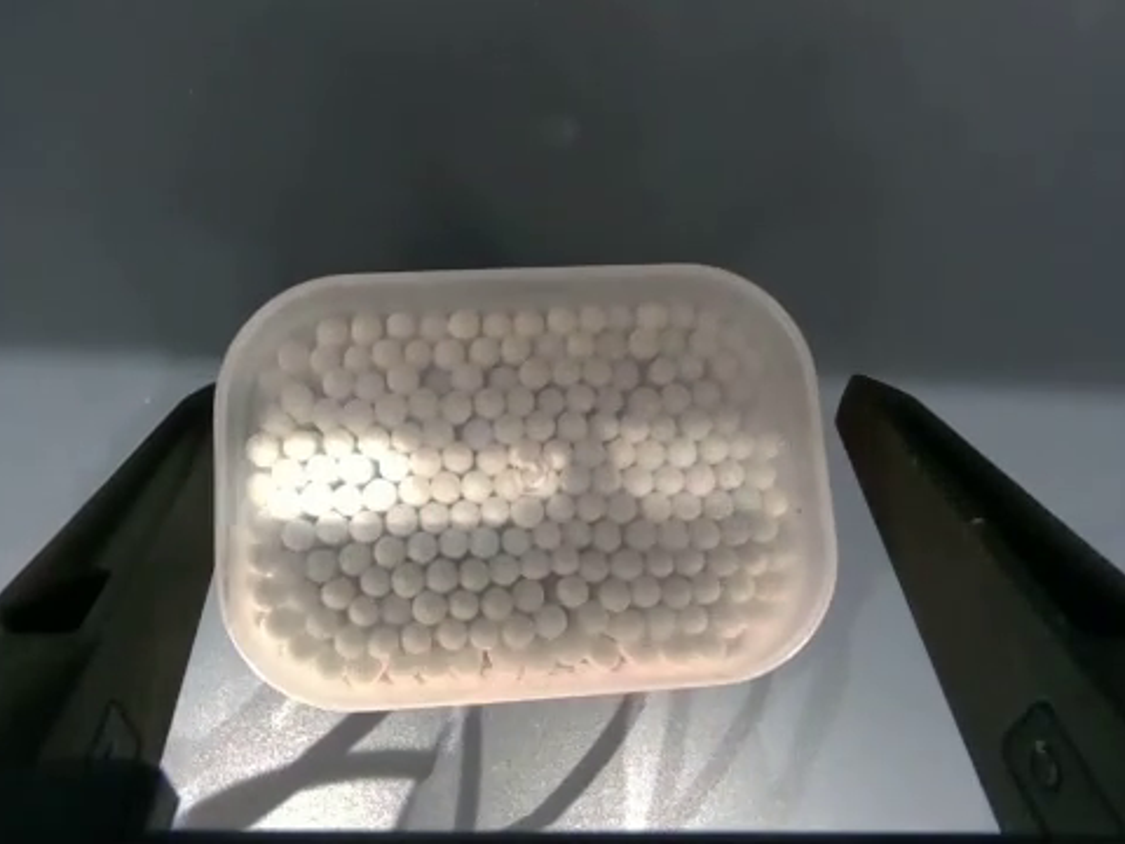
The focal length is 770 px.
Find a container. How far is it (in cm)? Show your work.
Pixel: (526, 523)
Edge pixels: (215, 498), (826, 473)
Apparent size = sqrt((826 - 215)^2 + (498 - 473)^2) = 612 px
Actual size ≈ 8.7 cm
Distance = focal length * actual size / apparent size = 770 * 8.7 / 612 = 10.9 cm
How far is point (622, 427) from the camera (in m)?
0.11
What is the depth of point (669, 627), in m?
0.11
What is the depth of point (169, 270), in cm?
19.6
